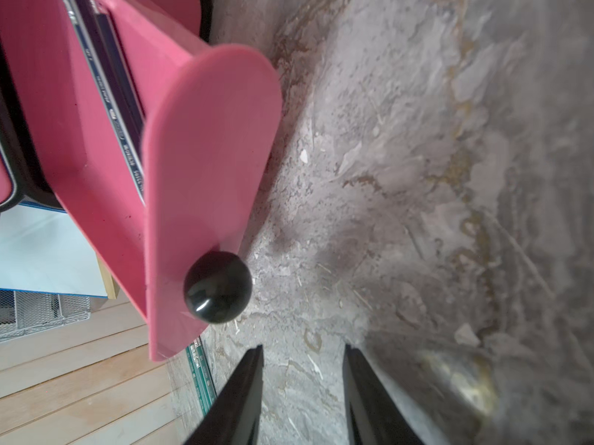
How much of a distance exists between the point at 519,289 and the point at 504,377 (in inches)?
0.93

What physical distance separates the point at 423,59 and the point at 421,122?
0.016 m

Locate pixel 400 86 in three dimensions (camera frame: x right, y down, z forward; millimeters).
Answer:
(33, -41, 78)

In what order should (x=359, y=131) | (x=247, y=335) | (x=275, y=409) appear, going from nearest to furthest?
(x=359, y=131) < (x=275, y=409) < (x=247, y=335)

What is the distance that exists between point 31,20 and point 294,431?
0.289 m

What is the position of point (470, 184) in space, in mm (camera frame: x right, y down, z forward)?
(47, -10, 66)

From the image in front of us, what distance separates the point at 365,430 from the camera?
65mm

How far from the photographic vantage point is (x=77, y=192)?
0.232m

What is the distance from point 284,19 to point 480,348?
143mm

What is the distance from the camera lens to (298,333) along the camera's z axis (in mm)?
142

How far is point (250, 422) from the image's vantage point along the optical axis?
79 millimetres

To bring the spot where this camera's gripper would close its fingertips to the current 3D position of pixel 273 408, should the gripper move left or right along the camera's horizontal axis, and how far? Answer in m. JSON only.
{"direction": "left", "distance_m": 0.020}

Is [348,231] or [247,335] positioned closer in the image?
[348,231]

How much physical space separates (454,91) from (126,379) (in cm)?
86.8

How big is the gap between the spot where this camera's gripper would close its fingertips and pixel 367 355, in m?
0.026

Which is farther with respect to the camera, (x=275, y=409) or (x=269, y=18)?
(x=275, y=409)

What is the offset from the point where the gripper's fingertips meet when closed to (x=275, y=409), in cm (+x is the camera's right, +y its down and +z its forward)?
(-1.9, 7.3, 8.2)

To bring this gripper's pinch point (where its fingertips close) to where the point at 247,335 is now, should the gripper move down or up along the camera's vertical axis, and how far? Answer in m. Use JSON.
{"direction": "down", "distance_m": 0.034}

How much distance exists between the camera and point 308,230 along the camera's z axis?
12.3 cm

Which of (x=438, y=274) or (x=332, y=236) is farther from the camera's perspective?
(x=332, y=236)

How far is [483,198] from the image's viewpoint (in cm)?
6.4

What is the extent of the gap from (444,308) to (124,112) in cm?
17.1

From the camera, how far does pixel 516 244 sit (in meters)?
0.060

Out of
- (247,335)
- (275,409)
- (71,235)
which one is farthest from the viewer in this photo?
(71,235)

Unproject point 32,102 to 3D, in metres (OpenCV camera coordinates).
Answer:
(-0.192, -0.081, 0.186)

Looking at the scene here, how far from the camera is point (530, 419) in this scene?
6.1 centimetres

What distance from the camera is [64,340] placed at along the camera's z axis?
62.5cm
